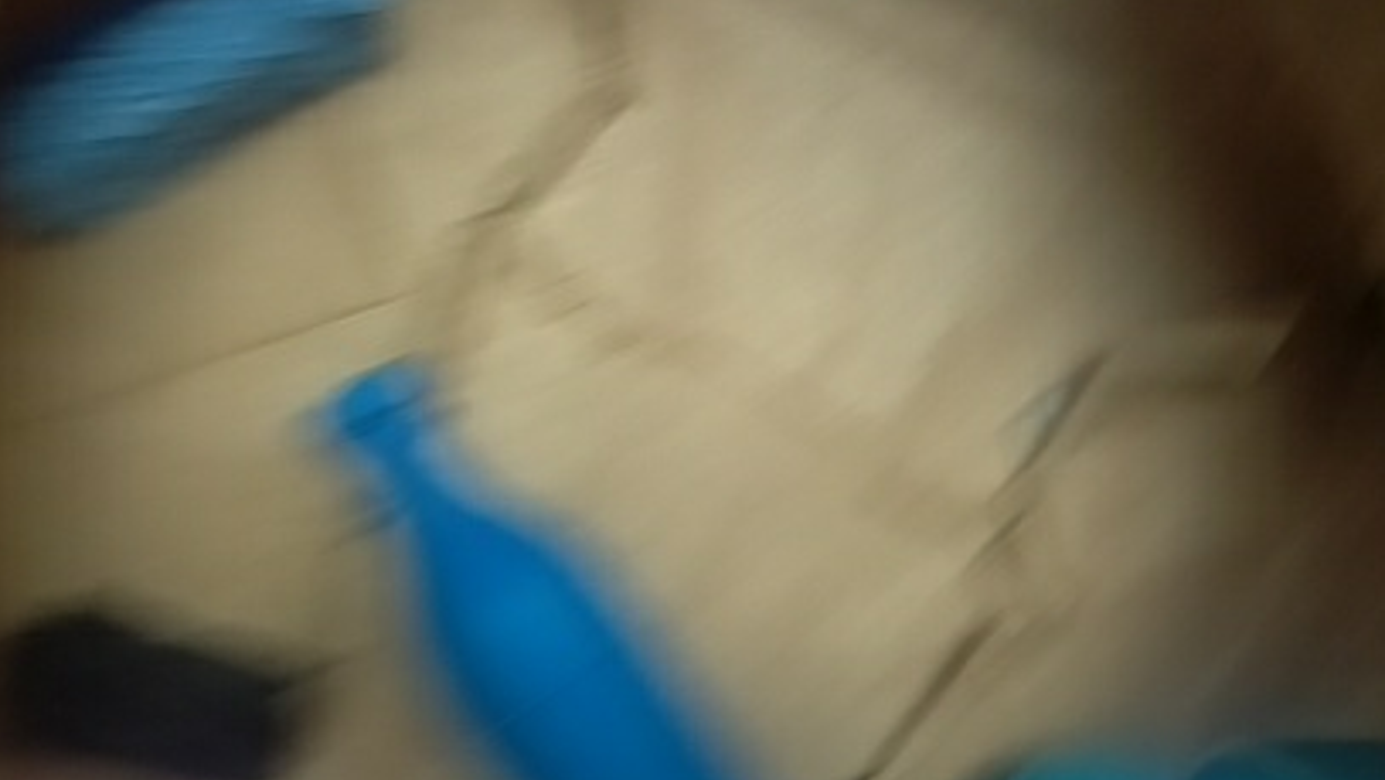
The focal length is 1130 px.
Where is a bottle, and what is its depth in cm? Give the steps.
Pixel: (552, 676)
Endpoints: (474, 730), (622, 615)
Size in the image = √((622 - 474)² + (730 - 615)²) = 187 px
Physical size ≈ 2.8 cm
Depth = focal length · physical size / size in the image = 1130 · 2.8 / 187 = 16.9 cm
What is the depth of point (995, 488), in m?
0.206
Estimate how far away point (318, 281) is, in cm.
19.0
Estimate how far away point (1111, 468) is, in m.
0.207
